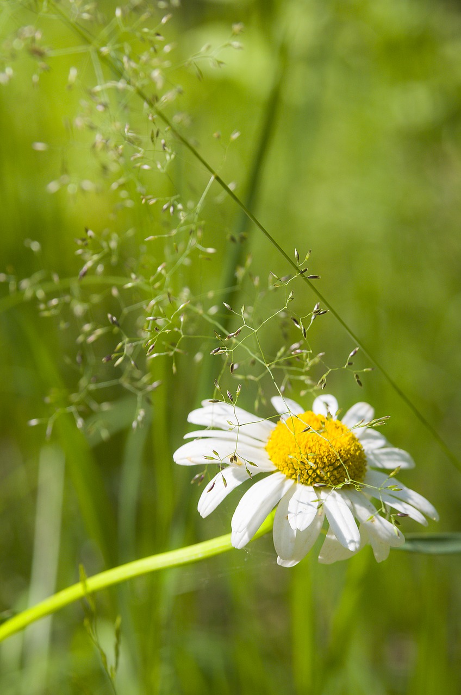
the white petal @ (223, 452) len (inches) = 0.6
the flower disc floret vs the white daisy flower bigger = white daisy flower
the flower disc floret distance to camera (inches) = 5.6
viewer distance to the white petal @ (223, 452) (inches) = 5.6
